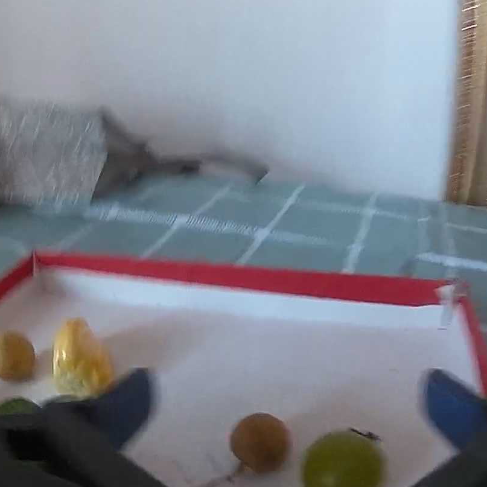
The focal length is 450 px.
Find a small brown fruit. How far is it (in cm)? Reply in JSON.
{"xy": [259, 440], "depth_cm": 18.8}
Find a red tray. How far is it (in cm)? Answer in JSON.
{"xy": [206, 274], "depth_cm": 30.7}
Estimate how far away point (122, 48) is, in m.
0.734
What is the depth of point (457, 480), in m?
0.061
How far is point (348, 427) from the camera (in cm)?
21.8
